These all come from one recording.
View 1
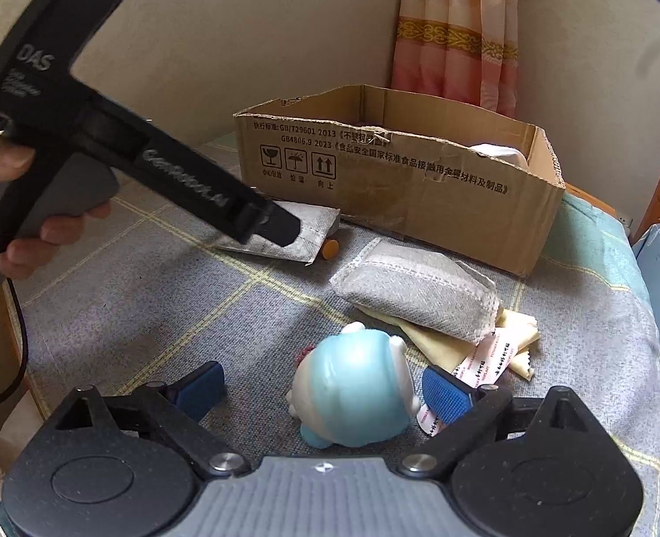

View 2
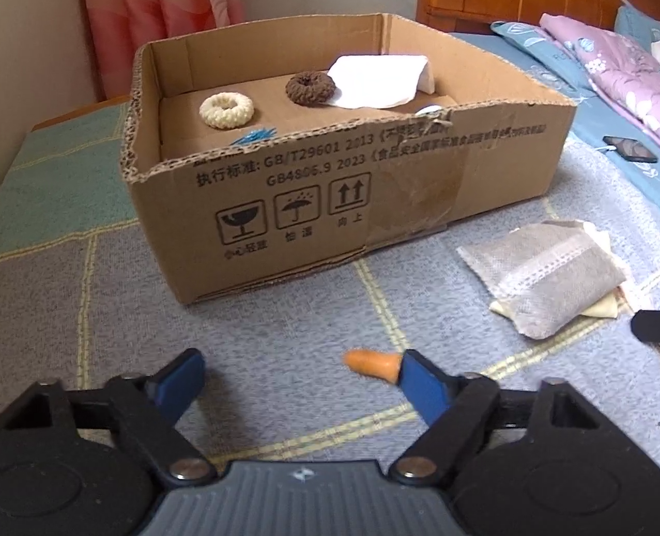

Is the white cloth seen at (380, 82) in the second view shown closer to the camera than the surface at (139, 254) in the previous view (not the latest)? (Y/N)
N
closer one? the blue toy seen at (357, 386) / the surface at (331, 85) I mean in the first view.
the blue toy seen at (357, 386)
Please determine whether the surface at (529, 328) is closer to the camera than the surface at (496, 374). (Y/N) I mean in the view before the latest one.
N
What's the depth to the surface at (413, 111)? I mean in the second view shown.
about 28.9 centimetres
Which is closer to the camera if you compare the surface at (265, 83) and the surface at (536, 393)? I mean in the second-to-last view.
the surface at (536, 393)
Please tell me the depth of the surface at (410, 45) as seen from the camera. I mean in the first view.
about 71.0 centimetres
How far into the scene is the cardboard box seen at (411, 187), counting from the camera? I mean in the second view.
about 18.1 centimetres
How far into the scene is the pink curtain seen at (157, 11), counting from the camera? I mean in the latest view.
about 57.5 centimetres
